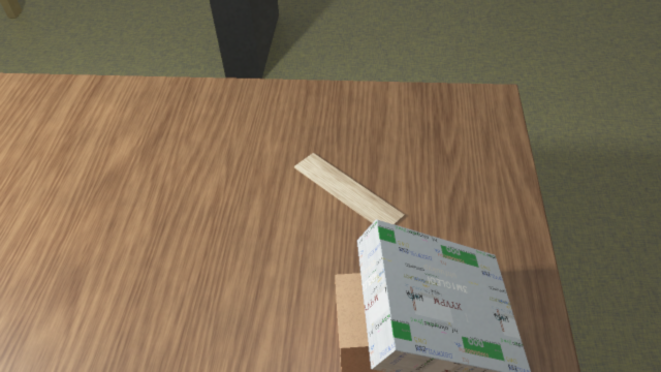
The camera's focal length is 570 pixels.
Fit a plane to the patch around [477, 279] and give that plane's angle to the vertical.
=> 60°
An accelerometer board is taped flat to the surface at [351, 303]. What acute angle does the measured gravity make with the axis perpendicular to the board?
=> 0°
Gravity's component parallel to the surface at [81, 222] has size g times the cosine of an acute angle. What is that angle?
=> 90°
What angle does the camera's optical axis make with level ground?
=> 48°
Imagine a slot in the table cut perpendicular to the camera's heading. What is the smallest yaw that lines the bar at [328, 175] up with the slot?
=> 44°
